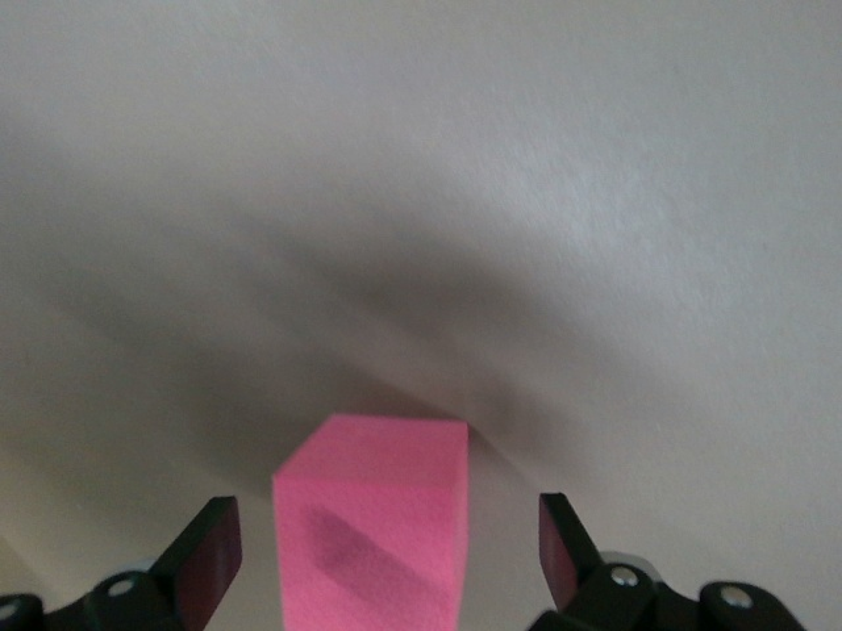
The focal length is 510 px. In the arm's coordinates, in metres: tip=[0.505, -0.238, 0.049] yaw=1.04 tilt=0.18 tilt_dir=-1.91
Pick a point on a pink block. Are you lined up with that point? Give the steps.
Pink block: at (372, 493)
Where the gripper would land: (390, 502)
Error right in the picture: about -0.005 m
Error up in the picture: about 0.004 m
Picture right, in the arm's axes = (cos(yaw), sin(yaw)) = (cos(1.04), sin(1.04)) = (0.506, 0.862)
Picture up, in the arm's axes = (-sin(yaw), cos(yaw)) = (-0.862, 0.506)
Move = error right * picture right + error up * picture up = -0.005 * (0.506, 0.862) + 0.004 * (-0.862, 0.506) = (-0.006, -0.002) m
New position = tip + move = (0.505, -0.238) + (-0.006, -0.002) = (0.499, -0.240) m
Distance to move = sqrt((-0.006)^2 + (-0.002)^2) = 0.006 m
Lined up (within 0.02 m)? 0.006 < 0.02, so yes
